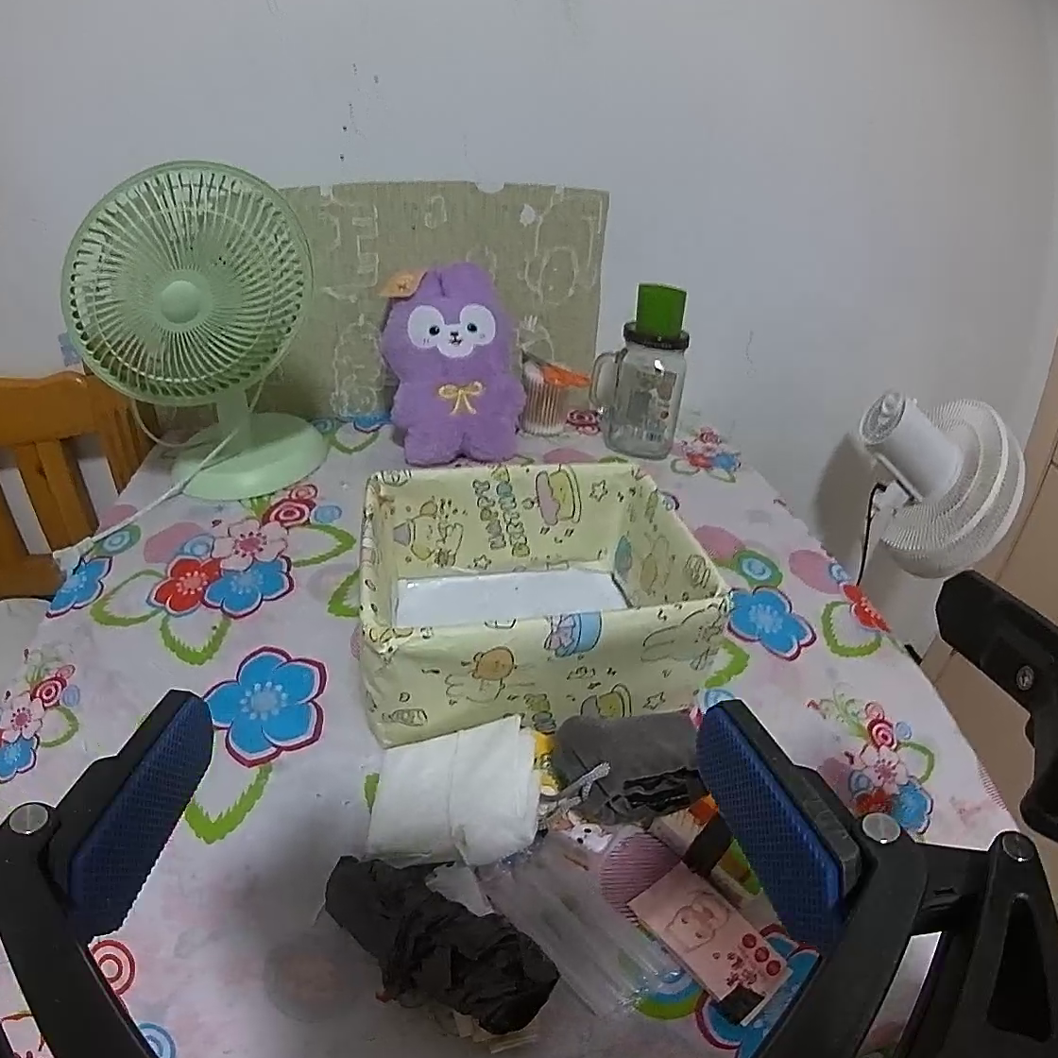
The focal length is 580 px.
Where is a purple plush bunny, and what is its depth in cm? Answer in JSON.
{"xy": [452, 366], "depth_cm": 56.4}
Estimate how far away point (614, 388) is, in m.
0.601
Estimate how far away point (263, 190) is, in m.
0.377
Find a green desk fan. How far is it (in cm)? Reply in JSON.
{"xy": [192, 314], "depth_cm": 39.8}
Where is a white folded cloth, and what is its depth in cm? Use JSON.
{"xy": [452, 795], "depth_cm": 24.8}
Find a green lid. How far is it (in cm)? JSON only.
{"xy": [660, 310], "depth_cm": 53.3}
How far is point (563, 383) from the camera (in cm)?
59.1
